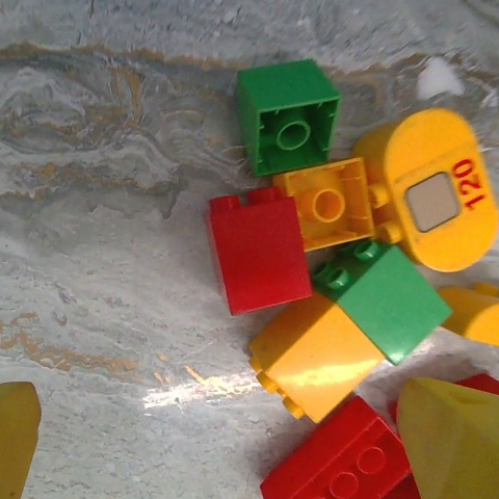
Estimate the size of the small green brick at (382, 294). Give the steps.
Actual size ~ 4.8 cm
Opposite edges: (340, 250), (424, 338)
Apparent size = sqrt((424 - 340)**2 + (338 - 250)**2) = 122 px
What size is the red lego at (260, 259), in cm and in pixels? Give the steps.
Actual size ~ 4.4 cm
Opposite edges: (248, 194), (269, 306)
Apparent size = sqrt((269 - 248)**2 + (306 - 194)**2) = 114 px
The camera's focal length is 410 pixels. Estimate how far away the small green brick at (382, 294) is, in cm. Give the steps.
Distance = focal length * actual size / apparent size = 410 * 4.8 / 122 = 16.1 cm
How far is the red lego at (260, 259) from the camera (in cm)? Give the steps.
Distance = focal length * actual size / apparent size = 410 * 4.4 / 114 = 15.8 cm
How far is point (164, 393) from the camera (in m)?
0.184
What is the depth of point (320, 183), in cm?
16.7
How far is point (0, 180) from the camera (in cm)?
16.5
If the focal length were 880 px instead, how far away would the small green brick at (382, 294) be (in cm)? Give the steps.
Distance = focal length * actual size / apparent size = 880 * 4.8 / 122 = 34.6 cm
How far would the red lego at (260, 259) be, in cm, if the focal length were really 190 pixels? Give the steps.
Distance = focal length * actual size / apparent size = 190 * 4.4 / 114 = 7.3 cm
